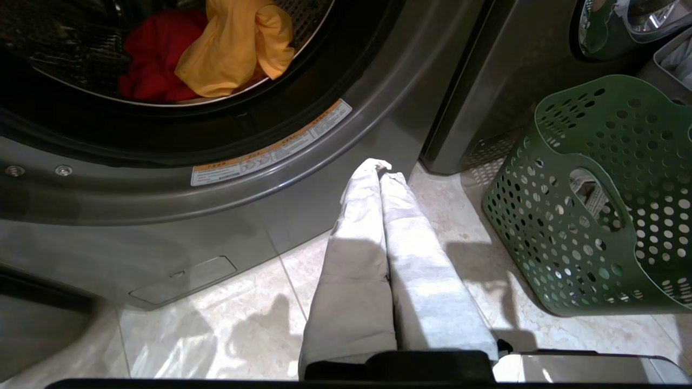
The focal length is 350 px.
how far is it point (140, 105) to point (277, 324)
Answer in m. Roughly is fine. Just the number. -> 0.45
Let me know the depth of the basket at (594, 216). Answer in m. Roughly is fine. Just the number. -> 0.50
Along the viewing direction, how far away is point (140, 105)? Answer in m. Roughly is fine. Just the number. -> 0.41
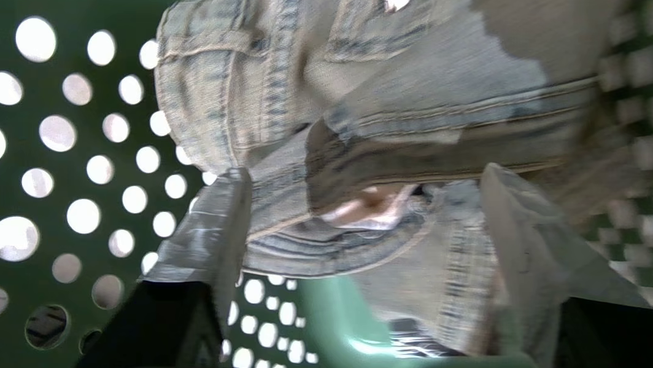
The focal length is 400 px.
how far is it point (213, 83) to point (108, 123)
Answer in m. Roughly is fine. Just the number. -> 0.06
Let me know the depth of point (142, 196). Answer in m. Roughly is fine. Just the number. -> 0.22
Along the viewing direction, how far away is point (129, 257)? Answer in m. Roughly is fine. Just the number. -> 0.21
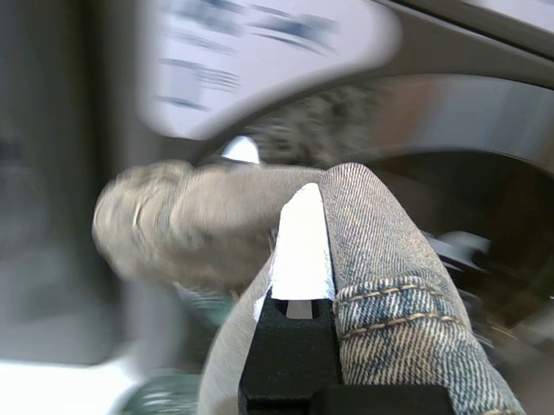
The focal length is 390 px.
how far is it point (100, 367) to point (534, 325)
Answer in m. Roughly is fine. Just the number. -> 0.77
Let me know the depth of point (74, 213). Answer in m. Roughly is fine. Just the number. -> 0.45
Along the viewing direction, how far away is point (398, 75)? Answer in m. Roughly is fine. Just the number. -> 0.24
